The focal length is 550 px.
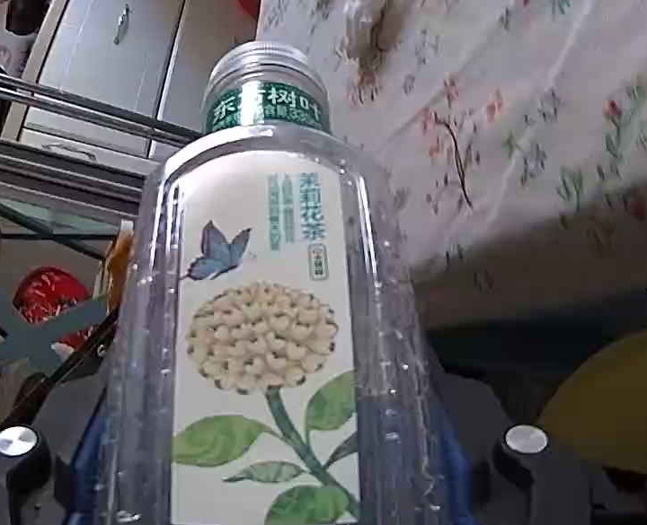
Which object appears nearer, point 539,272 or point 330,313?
point 330,313

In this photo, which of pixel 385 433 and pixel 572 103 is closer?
pixel 385 433

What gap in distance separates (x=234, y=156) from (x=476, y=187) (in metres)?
0.104

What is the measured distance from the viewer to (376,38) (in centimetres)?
28.0

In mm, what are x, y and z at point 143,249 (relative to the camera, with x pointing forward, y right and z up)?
(103, -35, 2)

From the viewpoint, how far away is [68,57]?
125.6cm

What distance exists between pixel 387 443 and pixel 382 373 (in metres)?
0.012

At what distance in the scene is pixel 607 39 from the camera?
136mm

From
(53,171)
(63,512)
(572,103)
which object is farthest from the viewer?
(53,171)

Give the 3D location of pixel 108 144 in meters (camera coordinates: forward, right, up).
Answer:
(1.274, -0.533, 0.286)

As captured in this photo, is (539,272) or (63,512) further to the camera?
(539,272)

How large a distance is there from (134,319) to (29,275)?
1.923 feet

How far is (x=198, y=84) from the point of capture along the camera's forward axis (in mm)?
1420

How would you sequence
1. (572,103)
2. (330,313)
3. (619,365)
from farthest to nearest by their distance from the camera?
(619,365) → (572,103) → (330,313)

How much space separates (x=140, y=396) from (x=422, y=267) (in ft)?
0.453

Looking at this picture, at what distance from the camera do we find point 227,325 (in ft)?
0.297

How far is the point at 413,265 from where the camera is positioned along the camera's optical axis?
0.210 m

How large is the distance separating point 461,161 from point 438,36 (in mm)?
69

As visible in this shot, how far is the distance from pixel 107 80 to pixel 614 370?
1.352 meters

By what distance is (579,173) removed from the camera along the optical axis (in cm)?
14.2

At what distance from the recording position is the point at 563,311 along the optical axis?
170 millimetres

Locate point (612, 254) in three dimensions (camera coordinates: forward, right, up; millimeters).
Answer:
(140, 81, 0)

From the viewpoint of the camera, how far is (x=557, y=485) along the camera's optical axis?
0.233 feet
